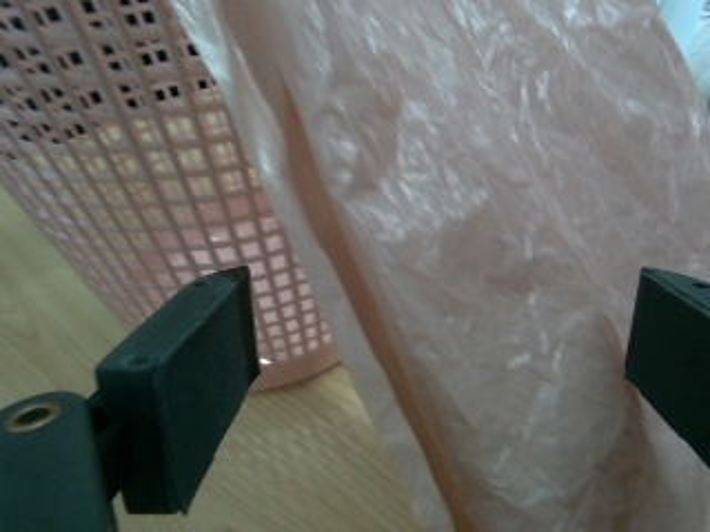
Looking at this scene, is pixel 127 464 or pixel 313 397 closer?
pixel 127 464

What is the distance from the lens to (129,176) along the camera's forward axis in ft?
0.608

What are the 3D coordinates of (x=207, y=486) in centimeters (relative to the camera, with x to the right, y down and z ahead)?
(-7.7, 11.6, 26.0)

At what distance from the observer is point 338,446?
0.895 feet

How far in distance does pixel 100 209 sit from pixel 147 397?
0.514 feet

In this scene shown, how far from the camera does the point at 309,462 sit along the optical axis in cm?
26.7

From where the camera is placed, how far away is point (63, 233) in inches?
8.56

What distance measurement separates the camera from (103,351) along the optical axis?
1.113ft

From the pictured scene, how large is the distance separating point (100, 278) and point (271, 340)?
88mm

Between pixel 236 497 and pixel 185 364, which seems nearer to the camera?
pixel 185 364

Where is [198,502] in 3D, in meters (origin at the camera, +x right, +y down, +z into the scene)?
(-0.079, 0.121, 0.254)

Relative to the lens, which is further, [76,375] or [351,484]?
[76,375]

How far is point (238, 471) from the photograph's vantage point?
0.266 meters

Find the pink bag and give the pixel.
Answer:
[506,256]

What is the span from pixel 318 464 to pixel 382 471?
3.5 cm

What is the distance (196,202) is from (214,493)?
0.156m

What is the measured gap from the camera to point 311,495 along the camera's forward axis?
0.251 m

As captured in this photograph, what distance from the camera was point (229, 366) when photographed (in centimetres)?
8.5
